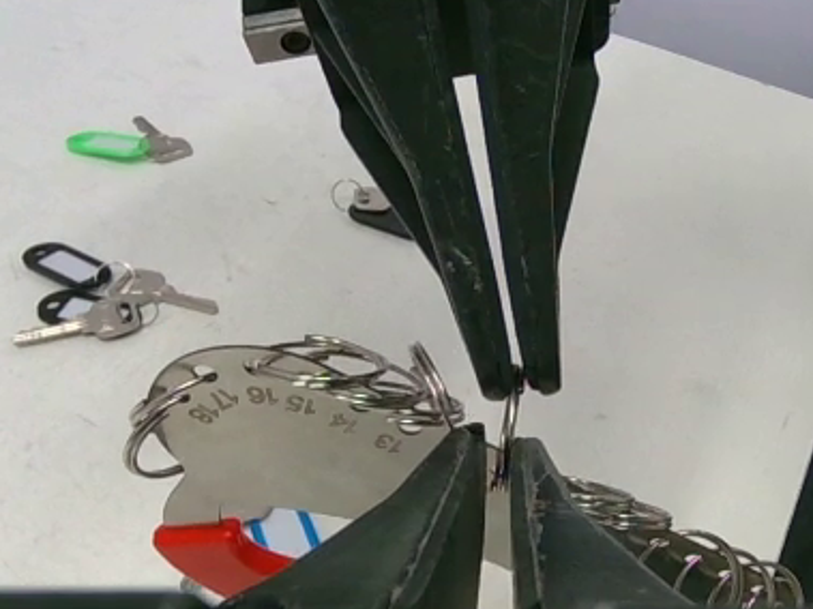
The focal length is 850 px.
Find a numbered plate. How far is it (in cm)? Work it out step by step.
Position in the image: (258, 442)
Opposite edges: (161, 438), (444, 426)
Span in the image = √((444 − 161)² + (438 − 426)²) = 283 px
Real span ≈ 5.3 cm
Depth = focal length × real span ÷ span in the image = 850 × 5.3 ÷ 283 = 15.9 cm
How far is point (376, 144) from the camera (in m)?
0.169
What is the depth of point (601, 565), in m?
0.088
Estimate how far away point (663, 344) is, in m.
0.423
